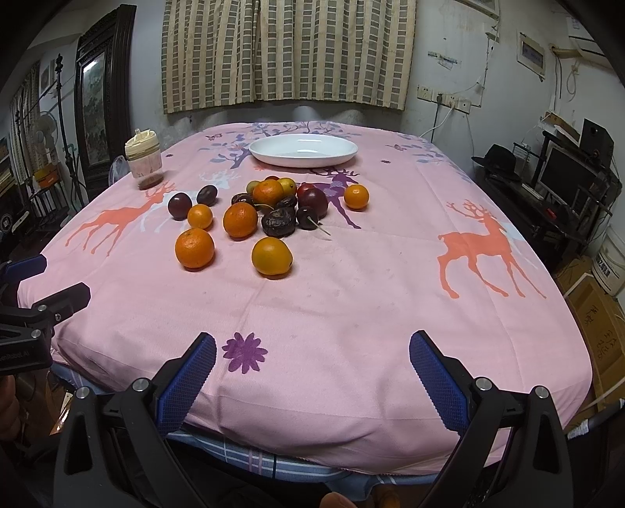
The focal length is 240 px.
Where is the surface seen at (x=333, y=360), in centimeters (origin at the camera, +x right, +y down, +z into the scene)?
(1.4, 6.6, 16.0)

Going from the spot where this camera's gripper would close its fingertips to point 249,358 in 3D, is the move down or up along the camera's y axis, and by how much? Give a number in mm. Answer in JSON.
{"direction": "down", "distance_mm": 29}

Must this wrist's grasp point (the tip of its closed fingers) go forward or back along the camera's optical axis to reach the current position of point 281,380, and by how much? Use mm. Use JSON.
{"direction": "forward", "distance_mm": 19}

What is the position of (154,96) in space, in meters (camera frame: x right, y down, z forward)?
(-1.082, -1.151, 1.052)

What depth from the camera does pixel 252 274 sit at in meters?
0.239

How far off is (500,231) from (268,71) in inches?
46.52

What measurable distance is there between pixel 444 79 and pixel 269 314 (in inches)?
59.10

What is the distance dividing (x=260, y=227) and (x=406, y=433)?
0.899ft

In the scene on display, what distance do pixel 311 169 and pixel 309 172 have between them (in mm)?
20

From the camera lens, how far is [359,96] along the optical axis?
940 mm

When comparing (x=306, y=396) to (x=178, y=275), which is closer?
(x=306, y=396)

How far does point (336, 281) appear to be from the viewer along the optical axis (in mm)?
234

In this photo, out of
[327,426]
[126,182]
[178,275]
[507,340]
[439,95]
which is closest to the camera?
[327,426]

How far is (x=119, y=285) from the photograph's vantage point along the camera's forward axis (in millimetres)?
212

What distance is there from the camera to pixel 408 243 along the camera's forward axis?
0.945 ft

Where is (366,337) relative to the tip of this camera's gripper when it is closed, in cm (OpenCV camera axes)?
(3.9, 1.8, 4.6)

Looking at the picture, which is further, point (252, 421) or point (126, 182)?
point (126, 182)

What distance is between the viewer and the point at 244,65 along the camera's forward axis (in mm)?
831

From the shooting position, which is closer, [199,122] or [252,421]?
[252,421]

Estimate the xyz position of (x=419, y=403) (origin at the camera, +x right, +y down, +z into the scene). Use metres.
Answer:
(0.073, 0.095, 0.135)

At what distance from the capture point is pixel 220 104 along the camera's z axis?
99.5cm

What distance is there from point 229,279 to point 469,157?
1.551 m

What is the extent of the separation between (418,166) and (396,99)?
74.7 cm

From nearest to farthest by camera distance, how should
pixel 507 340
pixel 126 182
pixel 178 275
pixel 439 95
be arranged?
pixel 507 340 < pixel 178 275 < pixel 126 182 < pixel 439 95

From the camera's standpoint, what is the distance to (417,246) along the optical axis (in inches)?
11.18

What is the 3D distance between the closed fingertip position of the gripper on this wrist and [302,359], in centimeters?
4.3

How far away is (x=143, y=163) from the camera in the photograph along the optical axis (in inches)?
14.82
